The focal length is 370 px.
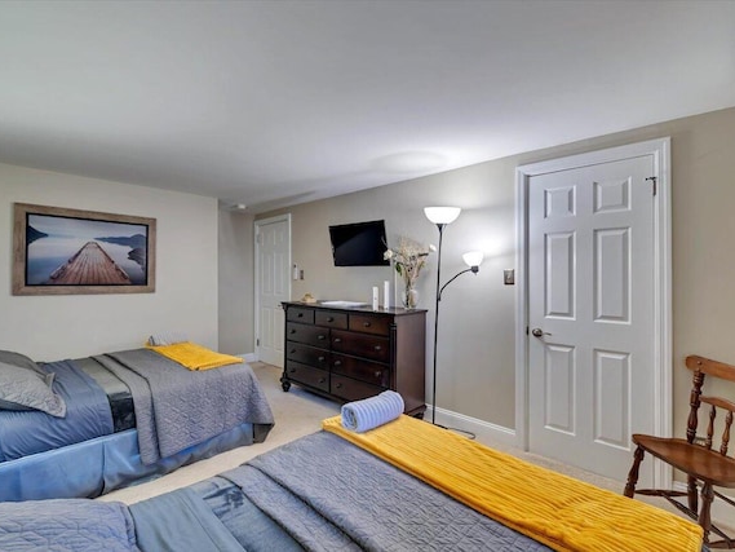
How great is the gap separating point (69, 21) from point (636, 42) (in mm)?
2182

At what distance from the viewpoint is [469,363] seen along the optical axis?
3.21 meters

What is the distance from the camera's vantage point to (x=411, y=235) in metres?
3.62

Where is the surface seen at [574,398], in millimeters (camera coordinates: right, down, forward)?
(1449, 861, 2676)

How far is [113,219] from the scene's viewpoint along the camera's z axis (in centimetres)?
372

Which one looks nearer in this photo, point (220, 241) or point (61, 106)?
point (61, 106)

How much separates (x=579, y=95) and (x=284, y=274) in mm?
3995

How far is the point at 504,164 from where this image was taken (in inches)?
118

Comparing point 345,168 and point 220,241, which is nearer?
point 345,168

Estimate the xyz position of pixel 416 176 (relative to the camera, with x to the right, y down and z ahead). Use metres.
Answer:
(0.46, -0.94, 3.54)

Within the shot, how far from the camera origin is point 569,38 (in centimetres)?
150

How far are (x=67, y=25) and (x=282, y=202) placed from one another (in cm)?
345

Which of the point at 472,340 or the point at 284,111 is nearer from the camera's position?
the point at 284,111

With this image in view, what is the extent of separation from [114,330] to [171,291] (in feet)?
2.19

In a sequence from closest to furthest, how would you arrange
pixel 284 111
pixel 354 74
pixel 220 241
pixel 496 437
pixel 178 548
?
pixel 178 548
pixel 354 74
pixel 284 111
pixel 496 437
pixel 220 241

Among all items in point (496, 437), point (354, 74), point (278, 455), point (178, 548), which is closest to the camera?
point (178, 548)

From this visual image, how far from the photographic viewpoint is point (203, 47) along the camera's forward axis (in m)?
1.51

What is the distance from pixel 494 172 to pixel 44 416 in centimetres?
342

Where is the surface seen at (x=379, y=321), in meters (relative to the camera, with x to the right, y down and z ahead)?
(0.10, 0.39, 3.27)

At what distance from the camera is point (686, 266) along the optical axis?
2247 millimetres

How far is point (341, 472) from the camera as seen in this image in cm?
135

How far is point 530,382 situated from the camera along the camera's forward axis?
2865mm

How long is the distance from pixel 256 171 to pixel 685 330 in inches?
131
